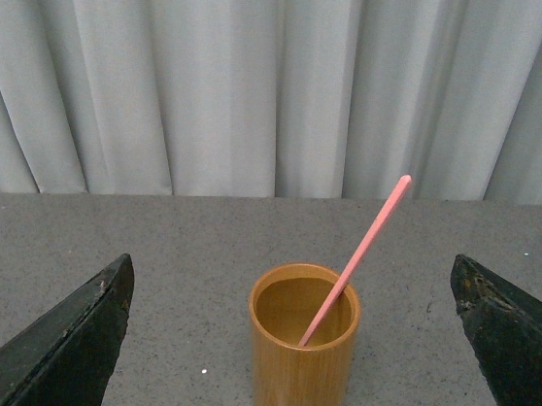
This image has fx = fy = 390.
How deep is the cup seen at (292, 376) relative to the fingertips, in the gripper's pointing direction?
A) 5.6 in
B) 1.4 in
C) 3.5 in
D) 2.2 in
C
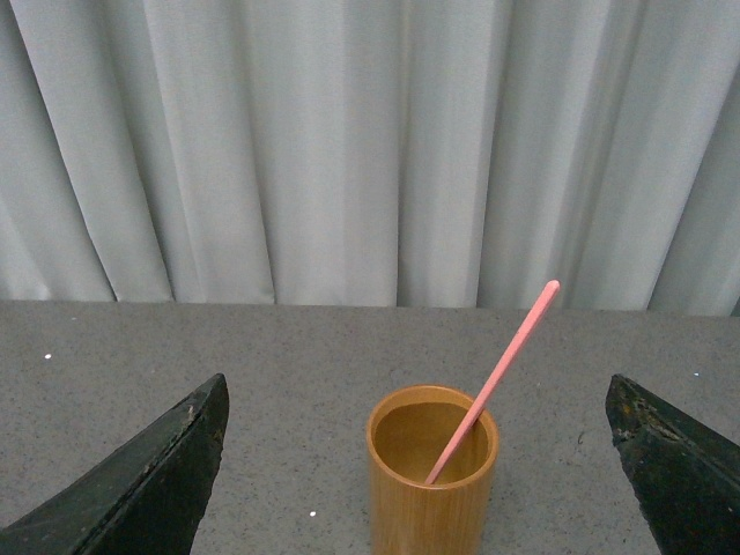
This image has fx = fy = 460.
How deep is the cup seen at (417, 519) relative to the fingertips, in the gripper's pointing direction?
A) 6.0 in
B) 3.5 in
B
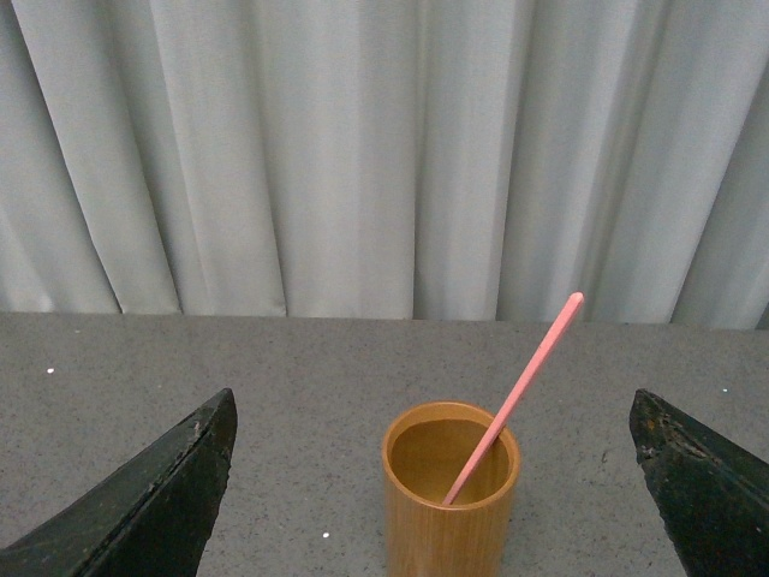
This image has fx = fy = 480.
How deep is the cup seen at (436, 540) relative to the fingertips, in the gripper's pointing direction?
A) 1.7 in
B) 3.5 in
B
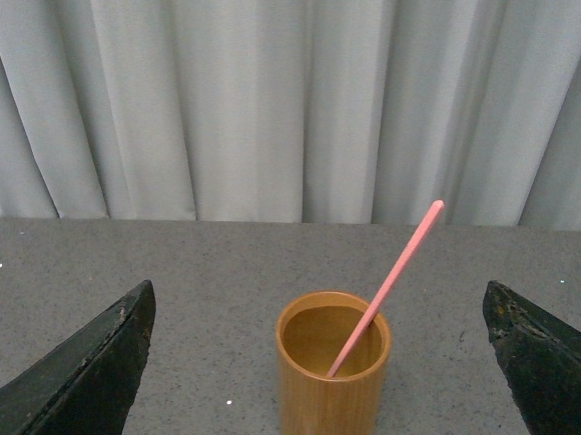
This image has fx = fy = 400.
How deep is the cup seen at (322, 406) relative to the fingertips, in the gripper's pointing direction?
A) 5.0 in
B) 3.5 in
B
